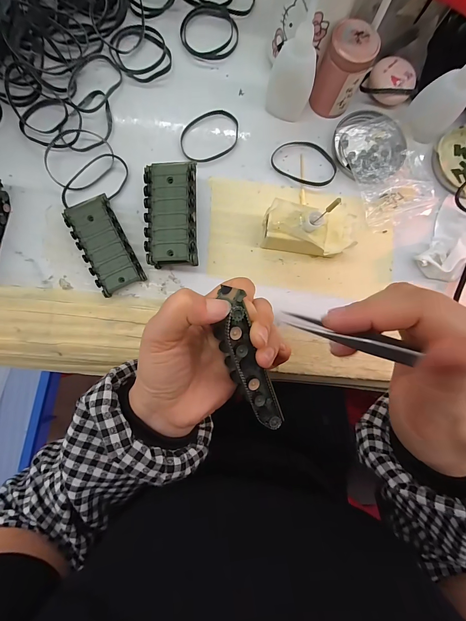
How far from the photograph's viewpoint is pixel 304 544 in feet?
1.221

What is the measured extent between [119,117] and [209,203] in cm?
13.0

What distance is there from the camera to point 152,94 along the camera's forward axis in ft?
1.000

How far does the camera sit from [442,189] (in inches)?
12.16

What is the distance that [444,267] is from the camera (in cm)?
27.9

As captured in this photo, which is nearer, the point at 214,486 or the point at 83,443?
the point at 83,443

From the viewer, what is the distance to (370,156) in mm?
305

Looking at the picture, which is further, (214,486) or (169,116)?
(214,486)

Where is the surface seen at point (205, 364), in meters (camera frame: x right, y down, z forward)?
(-0.020, 0.039, 0.207)

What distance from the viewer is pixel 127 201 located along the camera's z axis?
0.291m

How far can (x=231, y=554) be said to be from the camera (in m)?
0.373

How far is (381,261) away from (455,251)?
0.066 meters

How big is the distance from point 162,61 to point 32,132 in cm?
15.7

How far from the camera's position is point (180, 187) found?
0.818 feet

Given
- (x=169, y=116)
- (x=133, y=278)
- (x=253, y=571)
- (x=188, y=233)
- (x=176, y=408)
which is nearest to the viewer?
(x=176, y=408)

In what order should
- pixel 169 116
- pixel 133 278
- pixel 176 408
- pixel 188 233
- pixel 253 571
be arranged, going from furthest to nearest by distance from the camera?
pixel 253 571 → pixel 169 116 → pixel 133 278 → pixel 188 233 → pixel 176 408

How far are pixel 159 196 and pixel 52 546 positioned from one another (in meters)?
0.301

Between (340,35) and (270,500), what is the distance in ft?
1.786

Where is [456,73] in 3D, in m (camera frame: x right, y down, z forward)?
(0.203, -0.216, 0.257)

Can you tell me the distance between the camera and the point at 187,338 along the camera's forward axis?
0.600 feet

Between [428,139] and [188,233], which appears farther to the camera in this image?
[428,139]

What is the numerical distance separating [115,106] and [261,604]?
23.48 inches

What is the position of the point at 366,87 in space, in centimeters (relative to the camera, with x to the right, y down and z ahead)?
(15.1, -25.2, 31.9)
